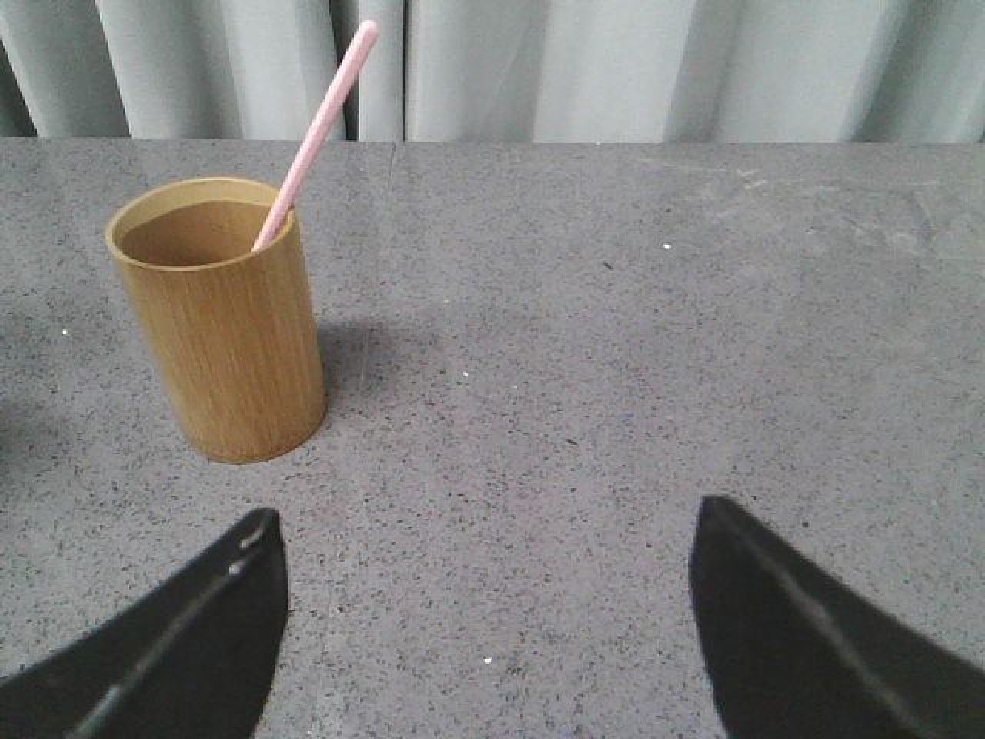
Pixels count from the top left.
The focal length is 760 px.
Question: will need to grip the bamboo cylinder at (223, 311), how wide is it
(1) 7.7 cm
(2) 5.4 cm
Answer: (1) 7.7 cm

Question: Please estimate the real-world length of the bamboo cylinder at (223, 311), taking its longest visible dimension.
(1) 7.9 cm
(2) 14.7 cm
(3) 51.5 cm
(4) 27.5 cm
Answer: (2) 14.7 cm

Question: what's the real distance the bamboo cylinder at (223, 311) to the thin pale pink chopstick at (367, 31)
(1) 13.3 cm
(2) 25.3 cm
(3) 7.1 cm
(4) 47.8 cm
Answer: (1) 13.3 cm

